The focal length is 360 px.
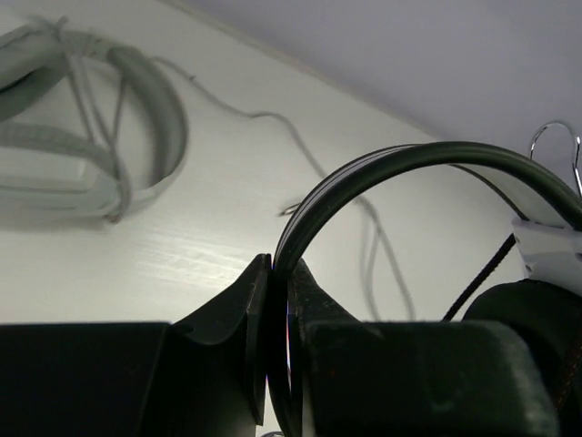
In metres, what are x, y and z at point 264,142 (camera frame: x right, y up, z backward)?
(-0.039, 0.109, -0.477)

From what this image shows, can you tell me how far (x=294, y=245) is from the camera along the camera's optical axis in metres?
0.122

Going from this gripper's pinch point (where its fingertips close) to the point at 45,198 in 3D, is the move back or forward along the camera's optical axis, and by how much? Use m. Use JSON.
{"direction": "forward", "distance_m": 0.125}

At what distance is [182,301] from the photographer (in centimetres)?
37.2

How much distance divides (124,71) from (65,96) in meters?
0.065

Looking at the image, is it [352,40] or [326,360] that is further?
[352,40]

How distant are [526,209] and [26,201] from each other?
33.2cm

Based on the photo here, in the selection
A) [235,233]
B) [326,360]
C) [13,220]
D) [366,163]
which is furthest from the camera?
[235,233]

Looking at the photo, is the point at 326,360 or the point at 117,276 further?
the point at 117,276

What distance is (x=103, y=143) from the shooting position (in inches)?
14.57

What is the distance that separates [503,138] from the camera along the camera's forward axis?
2.277 feet

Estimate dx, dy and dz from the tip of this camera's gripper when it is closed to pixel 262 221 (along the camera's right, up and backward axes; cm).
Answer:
(-3.3, 1.9, -29.5)

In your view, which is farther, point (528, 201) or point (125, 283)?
point (125, 283)

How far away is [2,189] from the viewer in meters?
0.261

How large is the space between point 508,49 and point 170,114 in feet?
1.553

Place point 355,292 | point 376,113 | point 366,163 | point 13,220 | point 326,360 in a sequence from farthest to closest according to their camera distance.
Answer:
point 376,113, point 355,292, point 13,220, point 366,163, point 326,360

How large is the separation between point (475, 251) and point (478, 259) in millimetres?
15

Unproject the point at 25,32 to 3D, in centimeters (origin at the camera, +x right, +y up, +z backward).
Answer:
(-21.0, 14.9, -27.6)

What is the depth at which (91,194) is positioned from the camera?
0.288m

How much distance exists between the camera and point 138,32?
42.4 centimetres

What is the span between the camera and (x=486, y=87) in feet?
1.880

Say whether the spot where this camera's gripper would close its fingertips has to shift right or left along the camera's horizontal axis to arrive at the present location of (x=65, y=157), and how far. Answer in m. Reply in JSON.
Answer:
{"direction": "left", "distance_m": 0.167}

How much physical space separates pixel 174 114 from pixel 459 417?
1.332 feet

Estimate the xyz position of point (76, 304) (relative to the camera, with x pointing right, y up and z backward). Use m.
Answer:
(-0.200, -0.074, -0.324)

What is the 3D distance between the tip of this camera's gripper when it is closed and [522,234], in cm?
11.0

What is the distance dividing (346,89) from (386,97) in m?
0.077

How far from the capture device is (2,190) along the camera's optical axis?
0.261 meters
